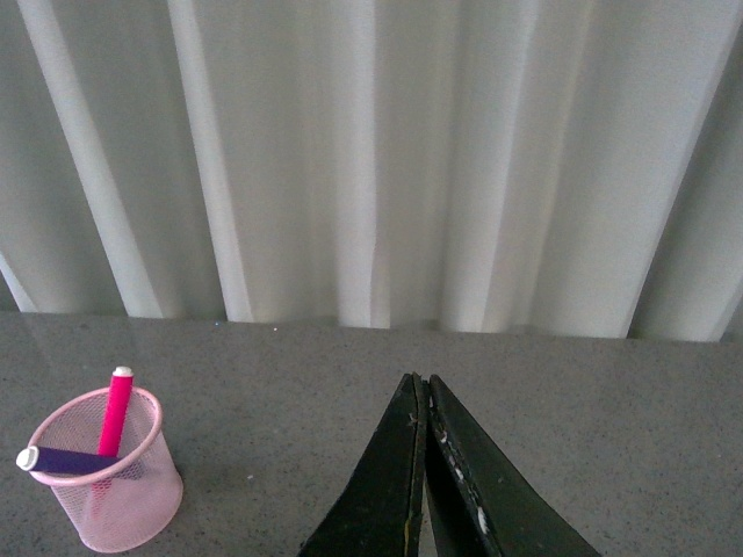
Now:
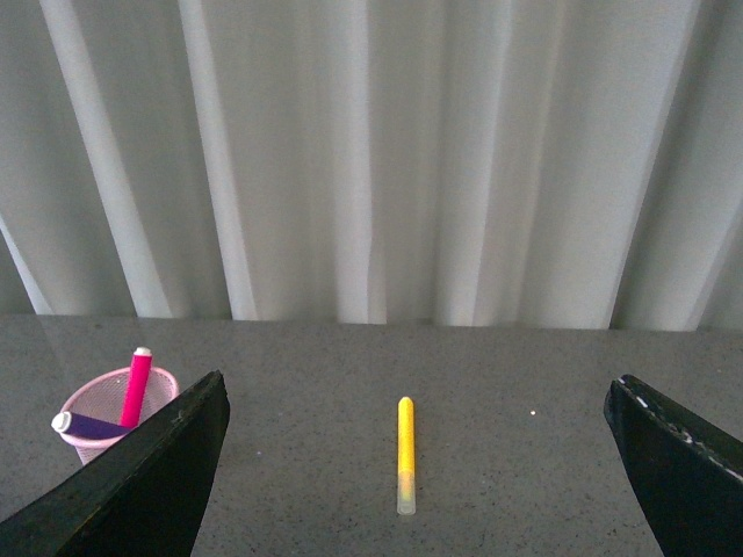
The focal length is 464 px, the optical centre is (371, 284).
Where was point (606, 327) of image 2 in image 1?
[624, 336]
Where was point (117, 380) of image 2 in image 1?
[95, 401]
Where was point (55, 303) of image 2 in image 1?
[39, 300]
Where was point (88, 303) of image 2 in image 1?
[75, 300]
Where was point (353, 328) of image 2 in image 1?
[354, 333]
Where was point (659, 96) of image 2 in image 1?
[700, 90]
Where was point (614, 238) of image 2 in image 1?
[638, 243]
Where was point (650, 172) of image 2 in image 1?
[683, 174]
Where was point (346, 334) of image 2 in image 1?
[347, 340]
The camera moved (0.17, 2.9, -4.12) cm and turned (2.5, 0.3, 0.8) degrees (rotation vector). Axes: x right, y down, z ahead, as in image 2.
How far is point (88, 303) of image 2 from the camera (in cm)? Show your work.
In image 1: (75, 300)
Lens distortion: small
With the camera's turn undone = (75, 300) rotated by (-2.5, -0.3, -0.8) degrees = (71, 325)
Disparity in y = 325 - 303 = 22 px
Pixels from centre = 325 - 284 = 41 px
Depth = (focal length × move down - pixels from centre × move ahead) / disparity = (464 × 2.9 - 41 × (-4.12)) / 22 = (1345.6 - (-168.92)) / 22 = 1514.52 / 22 = 68.8 cm
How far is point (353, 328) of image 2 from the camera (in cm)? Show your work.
In image 1: (354, 333)
Lens distortion: small
With the camera's turn undone = (354, 333) rotated by (-2.5, -0.3, -0.8) degrees = (352, 354)
Disparity in y = 354 - 328 = 26 px
Pixels from centre = 354 - 284 = 70 px
Depth = (focal length × move down - pixels from centre × move ahead) / disparity = (464 × 2.9 - 70 × (-4.12)) / 26 = (1345.6 - (-288.4)) / 26 = 1634 / 26 = 62.8 cm
